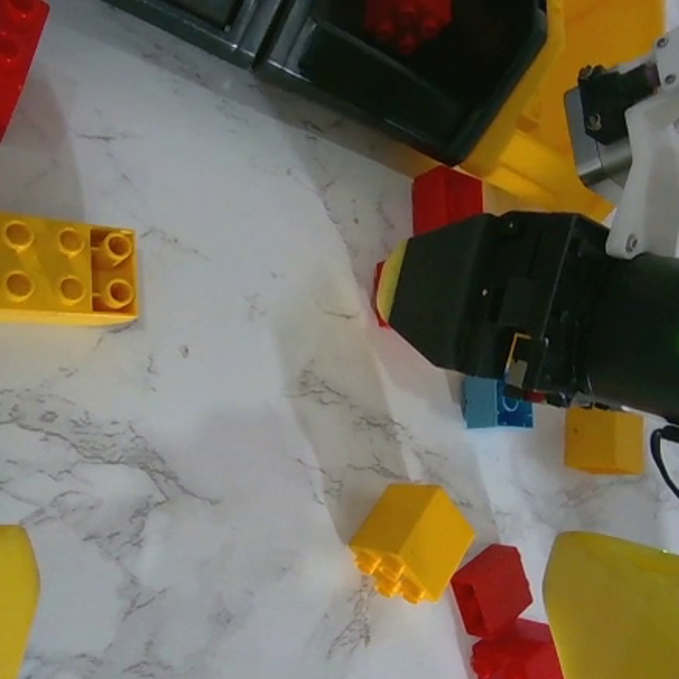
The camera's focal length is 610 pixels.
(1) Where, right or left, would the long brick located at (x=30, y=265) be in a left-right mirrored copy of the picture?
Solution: right
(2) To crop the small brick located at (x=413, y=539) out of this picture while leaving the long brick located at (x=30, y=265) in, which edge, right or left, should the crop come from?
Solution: right
